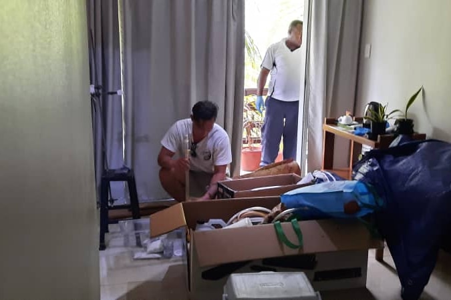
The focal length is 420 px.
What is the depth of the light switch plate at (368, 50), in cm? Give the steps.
Edges: (368, 43), (367, 58)
Physical size ≈ 12.3 cm
Size in pixels = √((368 - 367)² + (58 - 43)²) = 15 px
Distance = focal length × physical size / size in pixels = 420 × 12.3 / 15 = 344.4 cm
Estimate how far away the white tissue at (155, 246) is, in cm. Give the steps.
Edges: (146, 246), (163, 246)
Physical size ≈ 10.0 cm
Size in pixels = 163 - 146 = 17 px
Distance = focal length × physical size / size in pixels = 420 × 10.0 / 17 = 247.1 cm
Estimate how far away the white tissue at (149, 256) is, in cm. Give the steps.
Edges: (133, 256), (161, 254)
Physical size ≈ 16.8 cm
Size in pixels = √((161 - 133)² + (256 - 254)²) = 28 px
Distance = focal length × physical size / size in pixels = 420 × 16.8 / 28 = 252.0 cm
